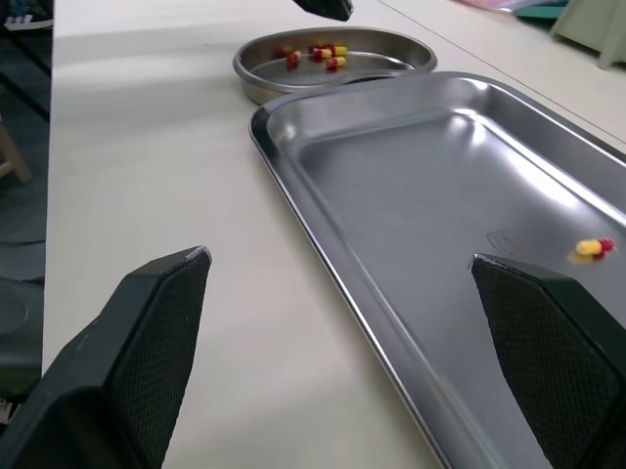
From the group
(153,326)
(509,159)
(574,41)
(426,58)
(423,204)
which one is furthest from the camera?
(574,41)

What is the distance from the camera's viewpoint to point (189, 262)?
8.5cm

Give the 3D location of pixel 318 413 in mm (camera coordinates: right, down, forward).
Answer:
(2, 65, 140)

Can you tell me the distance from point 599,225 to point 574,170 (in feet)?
0.131

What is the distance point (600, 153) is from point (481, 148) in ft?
0.234

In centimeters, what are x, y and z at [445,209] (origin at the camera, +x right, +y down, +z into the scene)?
(7.9, -1.7, 22.9)

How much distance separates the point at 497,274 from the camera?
0.088 m

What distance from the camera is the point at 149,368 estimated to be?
0.063m

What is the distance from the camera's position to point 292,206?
0.619 ft

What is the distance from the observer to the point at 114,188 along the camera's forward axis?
0.725 feet

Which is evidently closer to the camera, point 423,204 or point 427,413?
point 427,413

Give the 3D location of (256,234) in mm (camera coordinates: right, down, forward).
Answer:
(-30, -1, 200)

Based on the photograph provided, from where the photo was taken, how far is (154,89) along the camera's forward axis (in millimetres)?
305

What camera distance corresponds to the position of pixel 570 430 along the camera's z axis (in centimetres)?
6.5

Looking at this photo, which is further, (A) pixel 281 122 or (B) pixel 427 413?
(A) pixel 281 122

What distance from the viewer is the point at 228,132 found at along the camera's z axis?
266 millimetres

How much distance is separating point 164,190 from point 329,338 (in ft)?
0.430

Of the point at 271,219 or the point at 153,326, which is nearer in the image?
the point at 153,326

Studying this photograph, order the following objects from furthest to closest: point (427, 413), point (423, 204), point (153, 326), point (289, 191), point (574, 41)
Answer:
point (574, 41)
point (423, 204)
point (289, 191)
point (427, 413)
point (153, 326)

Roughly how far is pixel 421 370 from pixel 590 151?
0.653ft

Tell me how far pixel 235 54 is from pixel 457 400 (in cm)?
34.1

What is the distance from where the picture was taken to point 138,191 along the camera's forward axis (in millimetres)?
219

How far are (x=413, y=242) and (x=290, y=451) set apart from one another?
0.121 metres
